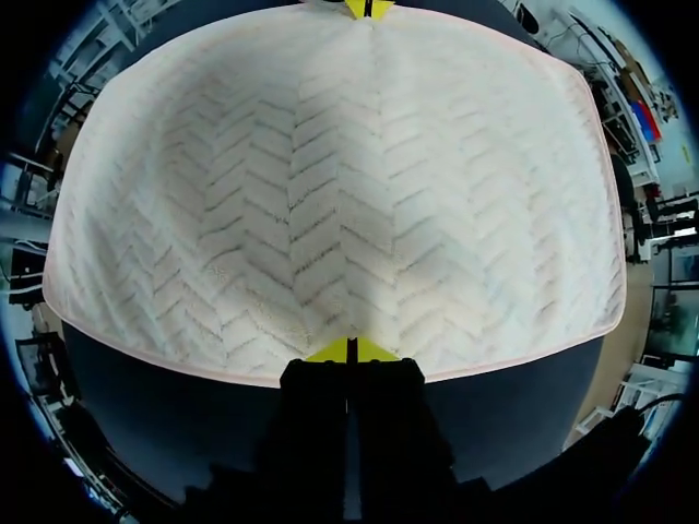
Q1. Along the viewing direction, how far away is the spot at 364,80 in cm? Digits only.
A1. 12.6

Q2. Depth estimate for the spot at 198,338, please. (in cm) Digits only.
A2. 10.4

Q3. Please estimate how far the spot at 169,338 lies from the spot at 381,237. (in cm) Digits only.
A3. 14.2

Q4. Is the spot at 365,318 more than 5 centimeters from where the picture was taken? (Y/N)
A4. Y

